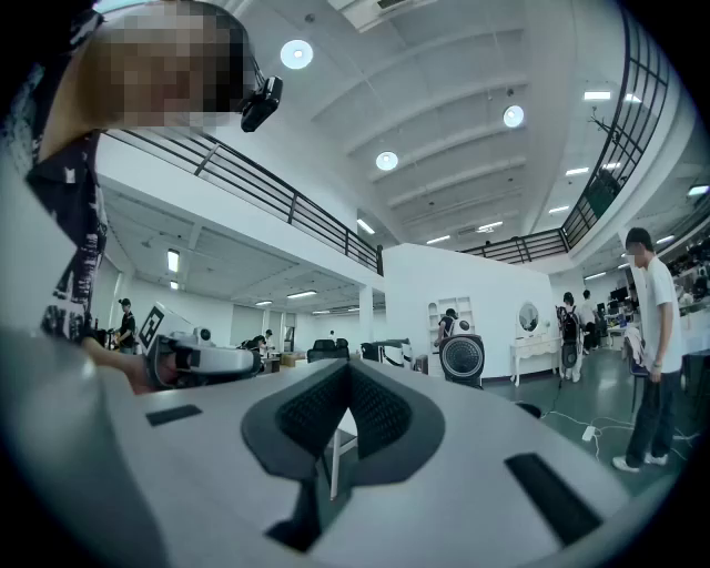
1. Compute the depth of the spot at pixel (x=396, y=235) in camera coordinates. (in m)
It's about 7.00 m away.
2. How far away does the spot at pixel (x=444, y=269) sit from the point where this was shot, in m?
About 3.86 m.
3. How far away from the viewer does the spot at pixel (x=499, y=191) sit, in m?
It's about 5.18 m away.
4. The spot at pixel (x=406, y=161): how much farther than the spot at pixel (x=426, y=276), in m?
Just about 0.76 m.
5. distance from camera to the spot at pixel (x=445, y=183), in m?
Maybe 5.37 m.
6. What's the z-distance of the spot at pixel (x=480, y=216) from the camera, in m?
Around 6.81 m.
